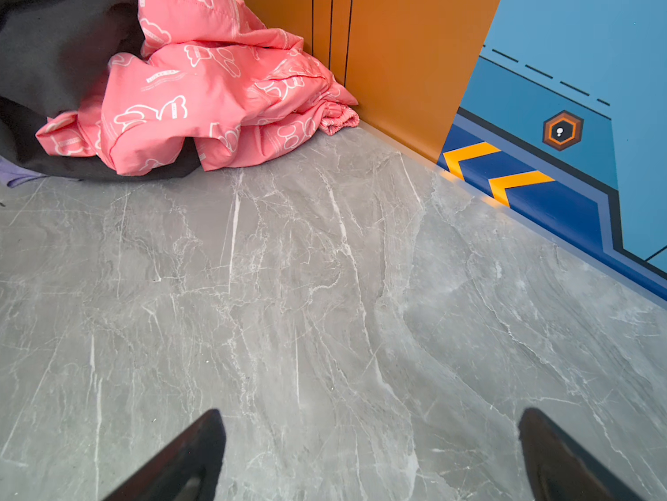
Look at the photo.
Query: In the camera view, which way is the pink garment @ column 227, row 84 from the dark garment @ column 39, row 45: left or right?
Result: right
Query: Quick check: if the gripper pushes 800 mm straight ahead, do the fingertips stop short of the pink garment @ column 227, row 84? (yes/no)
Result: no
